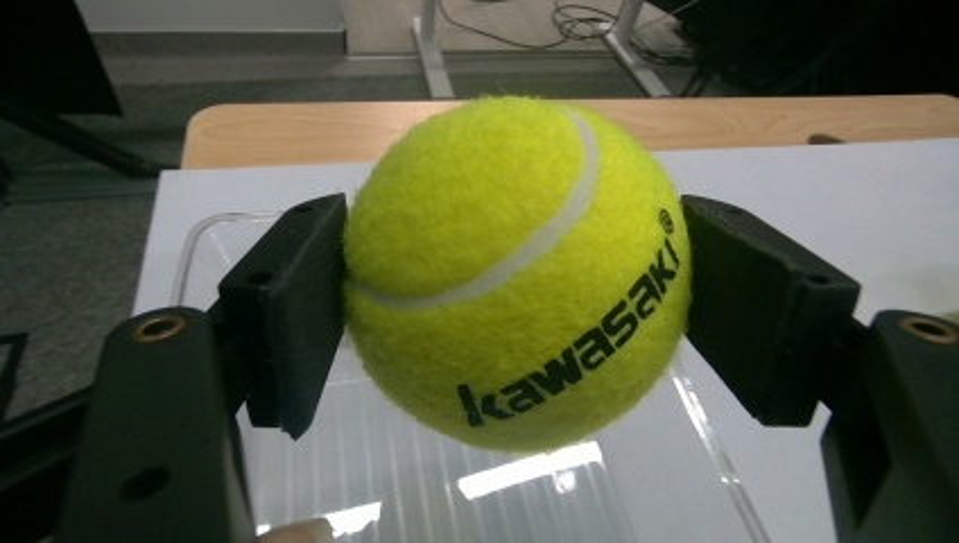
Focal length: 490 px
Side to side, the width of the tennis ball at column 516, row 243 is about 0.066m.
